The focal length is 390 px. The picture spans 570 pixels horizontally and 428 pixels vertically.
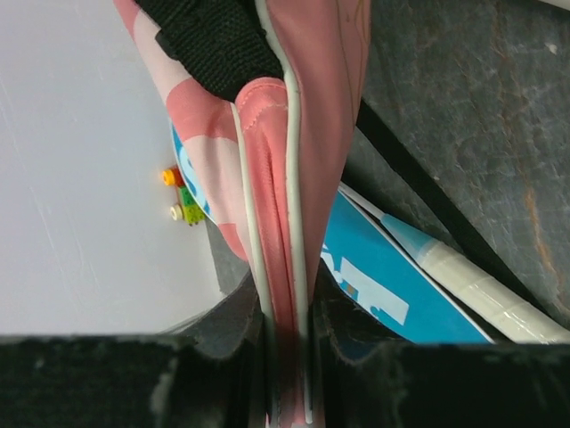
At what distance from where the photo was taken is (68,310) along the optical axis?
24.79 inches

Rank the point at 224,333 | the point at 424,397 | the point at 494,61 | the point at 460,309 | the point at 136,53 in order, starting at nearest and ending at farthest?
the point at 424,397, the point at 224,333, the point at 494,61, the point at 460,309, the point at 136,53

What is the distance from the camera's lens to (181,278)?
73.4 centimetres

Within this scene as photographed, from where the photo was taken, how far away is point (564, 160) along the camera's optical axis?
0.209 meters

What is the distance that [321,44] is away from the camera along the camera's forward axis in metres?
0.100

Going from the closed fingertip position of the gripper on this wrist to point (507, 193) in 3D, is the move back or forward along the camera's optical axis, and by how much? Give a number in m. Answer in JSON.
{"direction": "forward", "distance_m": 0.091}

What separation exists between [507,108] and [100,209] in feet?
1.943

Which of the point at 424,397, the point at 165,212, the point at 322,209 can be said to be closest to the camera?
the point at 424,397

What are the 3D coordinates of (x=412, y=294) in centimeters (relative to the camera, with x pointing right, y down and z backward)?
(10.6, 6.7, -31.4)

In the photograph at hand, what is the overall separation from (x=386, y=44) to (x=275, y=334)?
25.1 centimetres

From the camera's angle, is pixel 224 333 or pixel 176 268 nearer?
pixel 224 333

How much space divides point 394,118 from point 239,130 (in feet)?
0.727

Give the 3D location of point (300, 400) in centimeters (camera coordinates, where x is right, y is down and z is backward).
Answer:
(0.4, 4.8, -9.9)

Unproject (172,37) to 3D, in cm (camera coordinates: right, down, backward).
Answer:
(-2.9, -4.5, -10.0)

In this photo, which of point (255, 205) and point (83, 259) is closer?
point (255, 205)

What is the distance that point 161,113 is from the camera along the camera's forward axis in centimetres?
65.2

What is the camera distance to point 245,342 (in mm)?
69

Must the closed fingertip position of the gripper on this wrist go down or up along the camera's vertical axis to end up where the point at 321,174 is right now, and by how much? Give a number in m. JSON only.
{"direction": "up", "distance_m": 0.029}

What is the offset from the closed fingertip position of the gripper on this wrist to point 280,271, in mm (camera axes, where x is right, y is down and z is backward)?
(-4, -5, 55)

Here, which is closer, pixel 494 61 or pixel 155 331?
pixel 494 61

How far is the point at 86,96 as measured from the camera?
58.4cm

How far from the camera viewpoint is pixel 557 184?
21.5cm

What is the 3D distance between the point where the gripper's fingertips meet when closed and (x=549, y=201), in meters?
0.171

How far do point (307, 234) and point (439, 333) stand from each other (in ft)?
0.839

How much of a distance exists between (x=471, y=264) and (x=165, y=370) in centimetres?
27.7

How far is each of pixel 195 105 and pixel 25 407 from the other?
8.8cm

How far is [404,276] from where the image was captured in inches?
12.45
